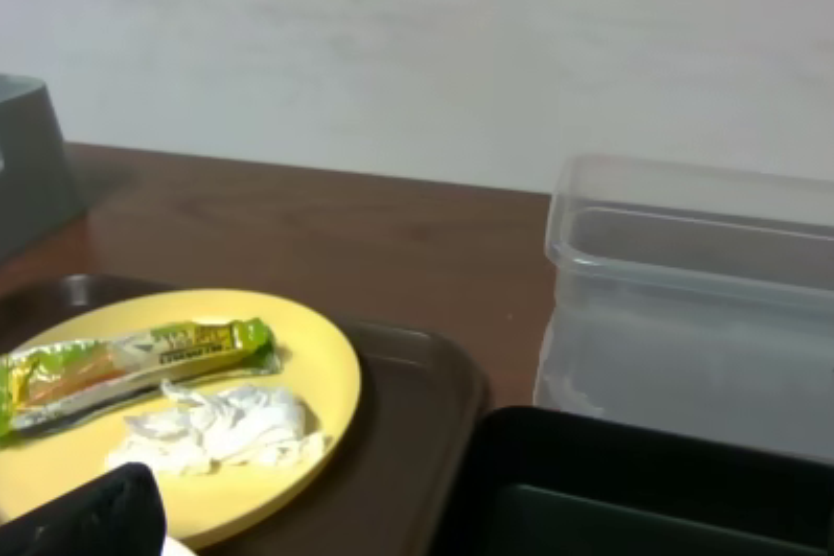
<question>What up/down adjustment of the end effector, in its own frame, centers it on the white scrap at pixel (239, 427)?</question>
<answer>Down by 0.122 metres</answer>
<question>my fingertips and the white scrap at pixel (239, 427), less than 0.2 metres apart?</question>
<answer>No</answer>
